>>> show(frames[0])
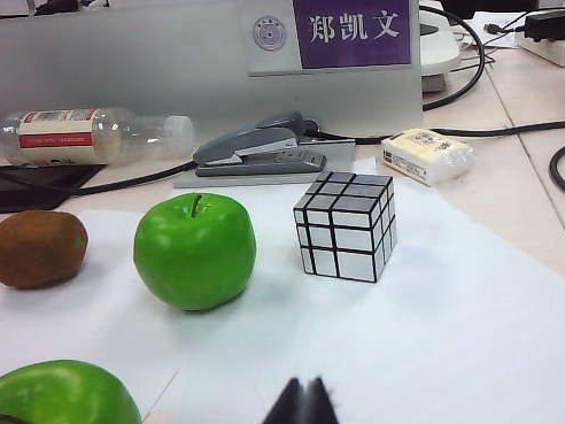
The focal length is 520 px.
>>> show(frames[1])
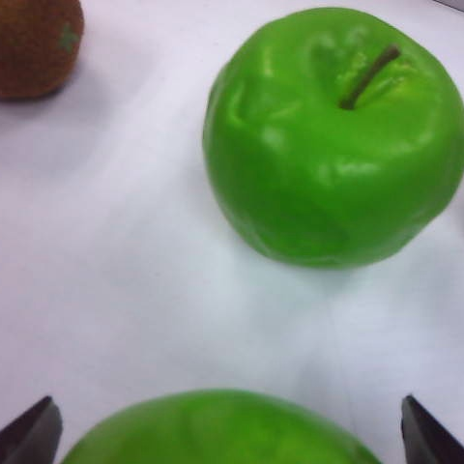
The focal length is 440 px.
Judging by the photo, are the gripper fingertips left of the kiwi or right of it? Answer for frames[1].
right

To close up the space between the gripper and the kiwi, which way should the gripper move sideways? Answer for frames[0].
left

